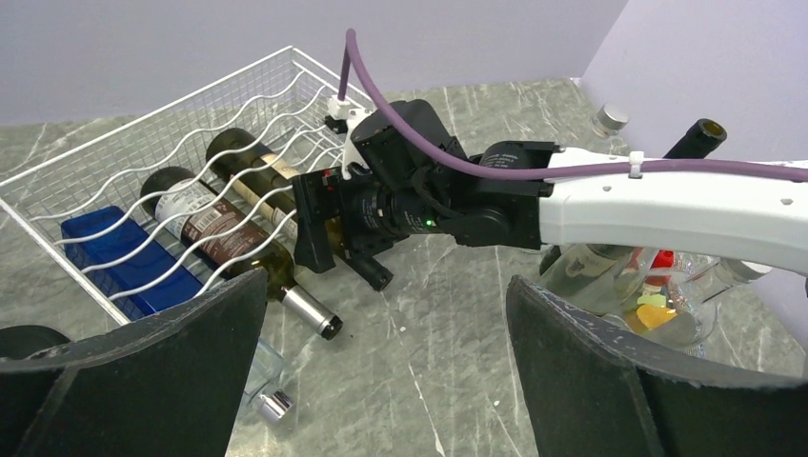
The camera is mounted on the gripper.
would moving the cap @ [276, 404] left put more distance between it and the gripper? Yep
is the claw on the right of the wine bottle @ [253, 185]? Yep
which way does the cap @ [276, 404] move in the image to get to the wine bottle @ [253, 185], up or down? Up
Is a 6 centimeters forward movement of the gripper going to undershoot the cap @ [276, 404] with the fingertips? Nope
